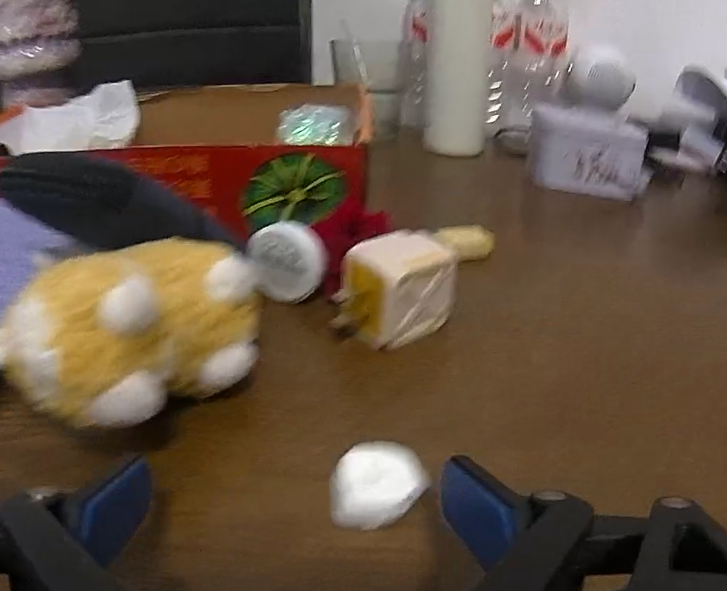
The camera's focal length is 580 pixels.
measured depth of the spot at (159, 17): 524 millimeters.
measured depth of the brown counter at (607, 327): 283 millimeters.
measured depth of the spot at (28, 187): 185 millimeters.
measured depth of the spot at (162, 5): 519 millimeters.
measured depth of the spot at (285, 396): 223 millimeters.
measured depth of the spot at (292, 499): 177 millimeters.
